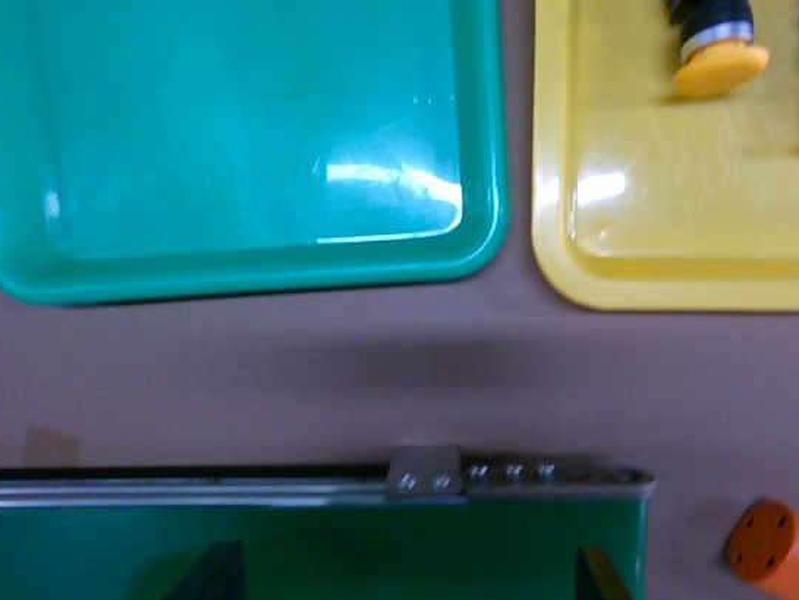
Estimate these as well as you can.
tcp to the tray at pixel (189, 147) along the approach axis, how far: 13.8 cm
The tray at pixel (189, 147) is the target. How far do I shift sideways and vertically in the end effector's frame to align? left by 11.9 cm; up by 14.9 cm
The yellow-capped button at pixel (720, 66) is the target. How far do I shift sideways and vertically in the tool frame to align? right by 13.0 cm; up by 17.6 cm
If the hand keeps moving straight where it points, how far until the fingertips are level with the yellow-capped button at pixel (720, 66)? 10.4 cm
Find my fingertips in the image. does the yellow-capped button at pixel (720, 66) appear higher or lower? higher
